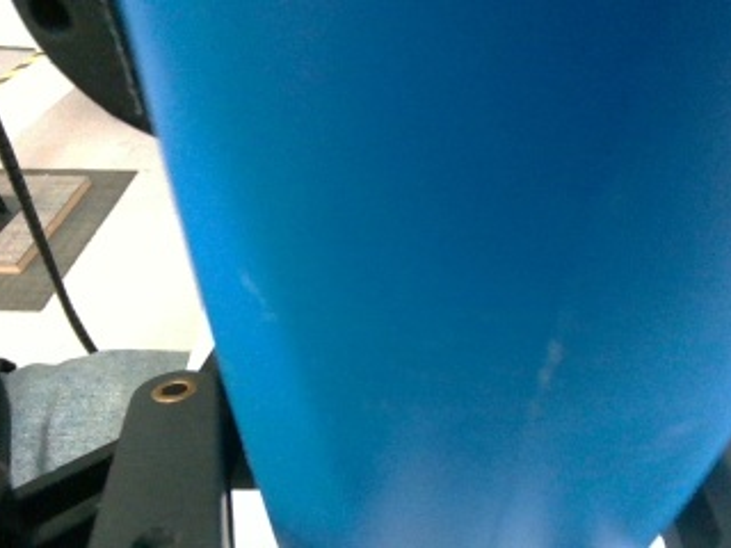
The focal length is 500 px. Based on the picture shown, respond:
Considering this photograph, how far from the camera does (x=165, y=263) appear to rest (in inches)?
49.25

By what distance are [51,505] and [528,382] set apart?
6.9cm

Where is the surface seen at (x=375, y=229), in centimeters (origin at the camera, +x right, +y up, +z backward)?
(0.1, 0.4, -4.2)

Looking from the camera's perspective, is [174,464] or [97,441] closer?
[174,464]

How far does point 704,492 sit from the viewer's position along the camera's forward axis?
0.215 ft

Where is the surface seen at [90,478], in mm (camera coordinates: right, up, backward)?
(-42, -31, -75)

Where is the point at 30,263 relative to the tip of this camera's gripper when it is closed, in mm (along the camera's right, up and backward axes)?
(-867, 33, -1166)

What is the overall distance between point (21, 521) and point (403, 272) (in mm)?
63

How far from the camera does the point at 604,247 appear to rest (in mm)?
42

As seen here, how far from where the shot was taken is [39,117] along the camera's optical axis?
6.127 feet

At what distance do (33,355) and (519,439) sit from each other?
1.231m

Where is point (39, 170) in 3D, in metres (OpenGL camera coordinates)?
(-1.035, 0.331, -1.588)

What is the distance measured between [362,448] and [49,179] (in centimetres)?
179.1

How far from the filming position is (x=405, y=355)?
50mm

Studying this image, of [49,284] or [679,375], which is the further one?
[49,284]

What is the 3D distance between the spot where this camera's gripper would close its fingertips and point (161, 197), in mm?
1504

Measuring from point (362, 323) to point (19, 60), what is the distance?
2922mm

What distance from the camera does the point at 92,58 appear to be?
0.075 m

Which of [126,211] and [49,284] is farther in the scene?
[126,211]

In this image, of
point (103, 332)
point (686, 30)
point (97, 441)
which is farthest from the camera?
point (103, 332)

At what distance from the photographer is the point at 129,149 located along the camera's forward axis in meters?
1.683

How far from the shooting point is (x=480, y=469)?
60 millimetres

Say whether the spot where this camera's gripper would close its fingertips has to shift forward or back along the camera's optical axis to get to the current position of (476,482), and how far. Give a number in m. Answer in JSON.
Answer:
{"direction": "back", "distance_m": 0.051}

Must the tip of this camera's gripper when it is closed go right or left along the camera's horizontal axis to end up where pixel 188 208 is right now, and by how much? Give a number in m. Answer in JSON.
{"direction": "left", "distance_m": 0.028}

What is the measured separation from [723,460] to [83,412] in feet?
1.001

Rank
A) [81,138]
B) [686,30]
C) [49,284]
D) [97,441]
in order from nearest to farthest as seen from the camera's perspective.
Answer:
[686,30] → [97,441] → [49,284] → [81,138]

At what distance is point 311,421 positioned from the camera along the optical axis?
58 millimetres
